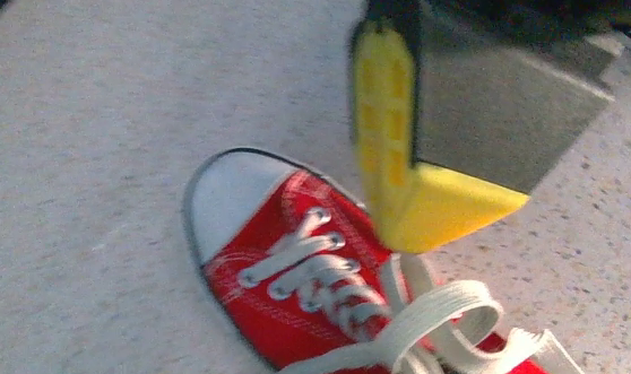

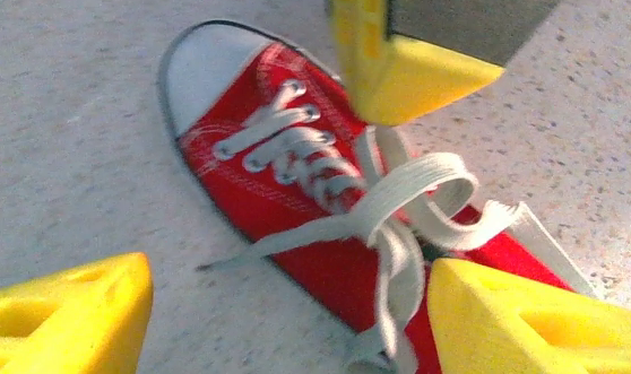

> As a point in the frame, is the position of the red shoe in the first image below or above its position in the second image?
below
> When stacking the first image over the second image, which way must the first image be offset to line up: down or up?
up
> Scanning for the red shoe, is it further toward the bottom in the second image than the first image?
no
